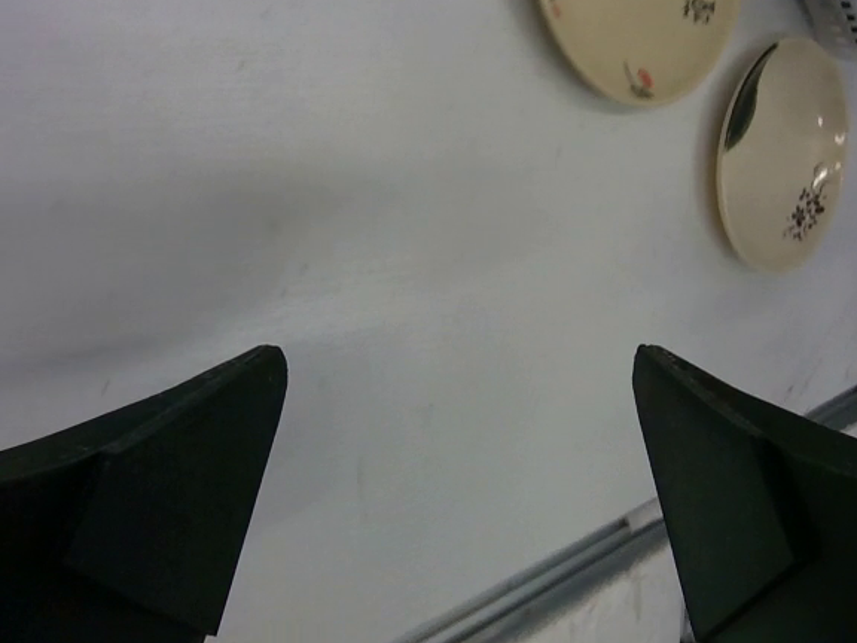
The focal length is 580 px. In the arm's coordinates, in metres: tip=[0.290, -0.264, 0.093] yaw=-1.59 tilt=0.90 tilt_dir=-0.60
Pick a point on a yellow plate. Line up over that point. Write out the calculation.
Yellow plate: pixel (781, 152)
Going straight down, the gripper lands at: (323, 301)
Offset right in the picture ≈ 0.321 m
Offset up in the picture ≈ 0.069 m
Picture right, in the arm's axes = (cos(yaw), sin(yaw)) = (cos(-1.59), sin(-1.59)) = (-0.019, -1.000)
Picture up, in the arm's axes = (-sin(yaw), cos(yaw)) = (1.000, -0.019)
Move = offset right · picture right + offset up · picture up = 0.321 · (-0.019, -1.000) + 0.069 · (1.000, -0.019) = (0.063, -0.322) m
Target = tip + move = (0.290, -0.264) + (0.063, -0.322) = (0.353, -0.586) m
Length of the move = √(0.063² + (-0.322)²) = 0.328 m
Lined up before the move (within 0.02 m)? 0.328 ≥ 0.02, so no
